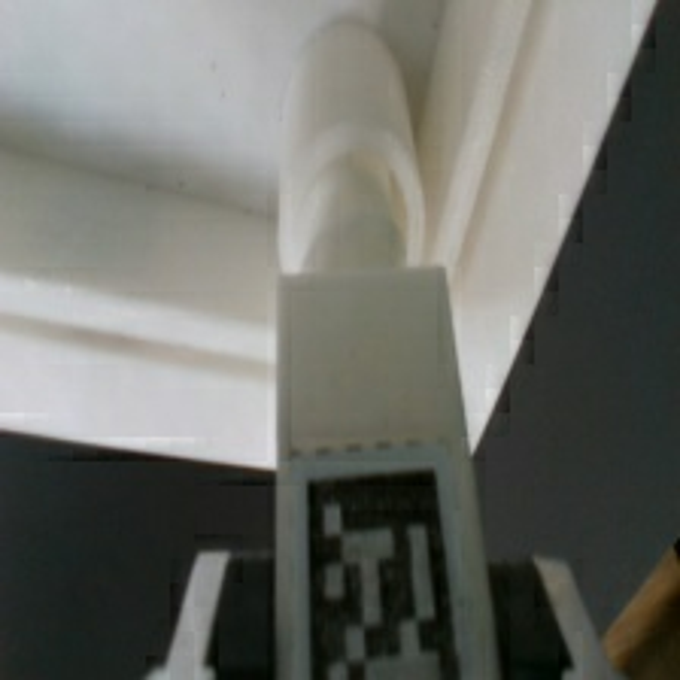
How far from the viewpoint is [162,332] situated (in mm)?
123

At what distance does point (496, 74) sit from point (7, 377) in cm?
12.3

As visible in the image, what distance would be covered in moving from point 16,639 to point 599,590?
0.933ft

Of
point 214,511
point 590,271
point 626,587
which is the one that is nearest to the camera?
point 590,271

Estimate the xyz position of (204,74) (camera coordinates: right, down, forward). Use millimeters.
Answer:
(-35, -36, 119)

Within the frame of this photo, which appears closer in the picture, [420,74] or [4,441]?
[420,74]

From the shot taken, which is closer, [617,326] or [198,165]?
[198,165]

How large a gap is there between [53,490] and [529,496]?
0.191m

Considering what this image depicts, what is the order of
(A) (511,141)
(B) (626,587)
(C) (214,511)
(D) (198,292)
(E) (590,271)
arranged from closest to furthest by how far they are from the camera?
(A) (511,141) → (D) (198,292) → (E) (590,271) → (C) (214,511) → (B) (626,587)

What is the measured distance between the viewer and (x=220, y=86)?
0.121m

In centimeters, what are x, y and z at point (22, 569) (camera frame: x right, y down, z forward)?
(-13.4, 5.5, 20.0)

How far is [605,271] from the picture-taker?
15.9 centimetres

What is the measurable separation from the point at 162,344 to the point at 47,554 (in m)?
0.115

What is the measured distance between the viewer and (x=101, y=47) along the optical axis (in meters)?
0.115

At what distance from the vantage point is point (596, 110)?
0.101 meters

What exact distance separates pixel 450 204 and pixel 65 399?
100 millimetres

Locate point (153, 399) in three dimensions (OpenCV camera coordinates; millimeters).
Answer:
(-50, 9, 125)

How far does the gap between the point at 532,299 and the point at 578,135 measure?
0.085 feet

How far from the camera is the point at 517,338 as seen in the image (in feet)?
0.412

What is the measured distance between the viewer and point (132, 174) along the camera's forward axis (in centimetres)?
12.9

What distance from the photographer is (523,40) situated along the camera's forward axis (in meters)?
0.096

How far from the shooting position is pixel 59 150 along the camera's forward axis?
124 millimetres

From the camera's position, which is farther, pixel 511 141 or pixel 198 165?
pixel 198 165
